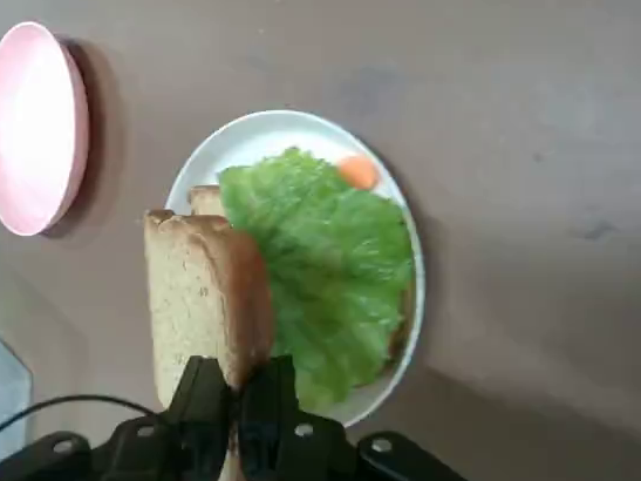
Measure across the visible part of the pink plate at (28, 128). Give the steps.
Physical size ≈ 19.2 cm
Edges: (34, 22), (34, 235)
Size in the image = 235 − 22 = 213 px
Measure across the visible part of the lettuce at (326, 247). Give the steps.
Physical size ≈ 12.0 cm
Edges: (292, 148), (372, 382)
Size in the image = √((372 − 292)² + (382 − 148)²) = 247 px
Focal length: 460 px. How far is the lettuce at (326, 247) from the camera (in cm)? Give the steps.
Depth = focal length × physical size / size in the image = 460 × 12.0 / 247 = 22.3 cm
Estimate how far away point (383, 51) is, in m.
0.231
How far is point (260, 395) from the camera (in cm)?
12.1
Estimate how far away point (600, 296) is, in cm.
18.0
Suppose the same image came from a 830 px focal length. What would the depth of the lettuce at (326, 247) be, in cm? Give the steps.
Depth = focal length × physical size / size in the image = 830 × 12.0 / 247 = 40.3 cm
